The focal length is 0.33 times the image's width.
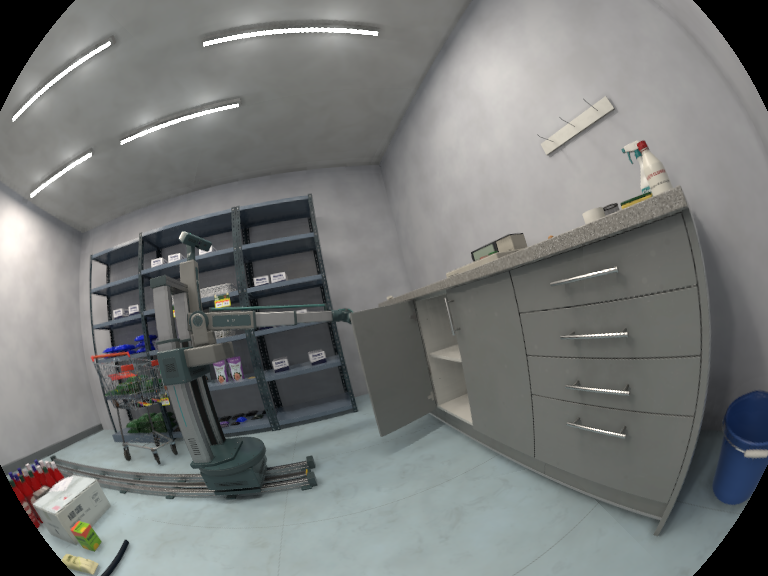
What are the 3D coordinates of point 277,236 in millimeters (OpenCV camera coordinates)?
(-1163, -562, 2578)

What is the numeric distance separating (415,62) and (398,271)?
85.94 inches

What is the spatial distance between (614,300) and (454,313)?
72.7 cm

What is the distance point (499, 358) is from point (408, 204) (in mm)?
2057

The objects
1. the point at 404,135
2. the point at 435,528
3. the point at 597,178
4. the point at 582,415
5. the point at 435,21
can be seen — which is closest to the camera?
the point at 582,415

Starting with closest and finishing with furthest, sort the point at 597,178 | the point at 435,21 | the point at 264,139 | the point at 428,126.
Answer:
the point at 597,178, the point at 435,21, the point at 428,126, the point at 264,139

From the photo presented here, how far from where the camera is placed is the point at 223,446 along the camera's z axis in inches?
41.62

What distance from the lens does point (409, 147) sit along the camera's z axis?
2260mm

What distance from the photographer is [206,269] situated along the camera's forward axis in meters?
2.275

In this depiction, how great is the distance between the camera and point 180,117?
1256 millimetres

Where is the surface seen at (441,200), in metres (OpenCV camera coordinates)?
(0.477, -0.726, 1.993)

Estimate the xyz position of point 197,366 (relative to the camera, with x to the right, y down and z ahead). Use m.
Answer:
(-0.996, 0.419, 1.061)

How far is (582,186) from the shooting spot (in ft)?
2.801

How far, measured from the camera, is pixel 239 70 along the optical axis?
3.762 feet

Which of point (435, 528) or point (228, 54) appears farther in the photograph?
point (228, 54)

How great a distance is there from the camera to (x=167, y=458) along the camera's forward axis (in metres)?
1.184

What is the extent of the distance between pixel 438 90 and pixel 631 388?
220.6cm

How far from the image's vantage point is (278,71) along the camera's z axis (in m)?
1.300

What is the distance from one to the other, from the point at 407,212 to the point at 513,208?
144.9 centimetres

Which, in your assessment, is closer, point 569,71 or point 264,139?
point 569,71

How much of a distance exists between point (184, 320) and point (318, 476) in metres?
1.169

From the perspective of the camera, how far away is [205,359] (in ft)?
3.225
